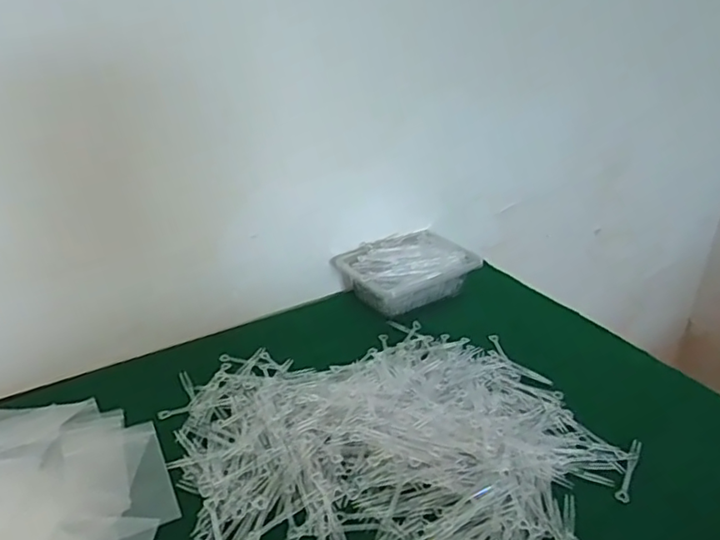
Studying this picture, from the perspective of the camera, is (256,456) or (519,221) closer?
(256,456)

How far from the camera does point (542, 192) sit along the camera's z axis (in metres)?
1.024

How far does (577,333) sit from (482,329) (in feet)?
0.407

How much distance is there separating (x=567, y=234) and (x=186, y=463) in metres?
0.776

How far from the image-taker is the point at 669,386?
0.641 m

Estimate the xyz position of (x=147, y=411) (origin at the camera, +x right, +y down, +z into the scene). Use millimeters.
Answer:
(-220, 147, 645)

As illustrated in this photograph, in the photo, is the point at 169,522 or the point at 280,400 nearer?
the point at 169,522

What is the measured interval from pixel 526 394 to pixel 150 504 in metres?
0.388

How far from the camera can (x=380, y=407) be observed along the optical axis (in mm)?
613

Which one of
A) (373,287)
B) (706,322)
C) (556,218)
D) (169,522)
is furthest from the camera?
(706,322)

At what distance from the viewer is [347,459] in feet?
1.877

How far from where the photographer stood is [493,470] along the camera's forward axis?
54.5 cm

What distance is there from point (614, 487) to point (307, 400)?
0.315m

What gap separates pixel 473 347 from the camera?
2.425ft

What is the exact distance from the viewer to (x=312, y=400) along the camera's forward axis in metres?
0.637

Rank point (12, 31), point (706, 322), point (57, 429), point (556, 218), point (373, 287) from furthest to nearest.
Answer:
1. point (706, 322)
2. point (556, 218)
3. point (12, 31)
4. point (373, 287)
5. point (57, 429)

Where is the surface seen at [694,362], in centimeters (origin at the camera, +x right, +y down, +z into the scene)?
(88.9, 24.6, 153.4)

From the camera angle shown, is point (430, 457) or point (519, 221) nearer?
point (430, 457)

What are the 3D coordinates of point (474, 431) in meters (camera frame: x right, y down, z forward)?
(0.113, 0.158, 0.583)

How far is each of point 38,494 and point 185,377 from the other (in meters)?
0.195

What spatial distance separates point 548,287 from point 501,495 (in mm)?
682

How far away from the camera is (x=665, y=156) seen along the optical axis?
4.337 ft

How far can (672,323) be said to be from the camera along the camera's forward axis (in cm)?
156.0
